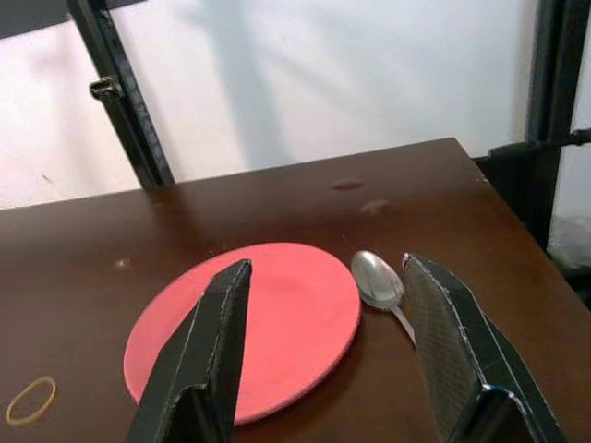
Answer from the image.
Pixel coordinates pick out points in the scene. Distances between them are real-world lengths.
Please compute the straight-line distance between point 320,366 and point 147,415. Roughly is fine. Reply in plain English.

Close to 213 mm.

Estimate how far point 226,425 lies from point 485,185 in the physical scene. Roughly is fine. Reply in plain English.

Close to 456 mm.

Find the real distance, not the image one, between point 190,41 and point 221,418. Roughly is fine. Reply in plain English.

Around 949 mm, point to point.

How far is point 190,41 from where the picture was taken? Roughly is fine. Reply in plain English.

Roughly 870 mm.

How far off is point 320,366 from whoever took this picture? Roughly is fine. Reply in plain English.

Somewhere near 261 mm.

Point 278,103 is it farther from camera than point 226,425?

Yes.

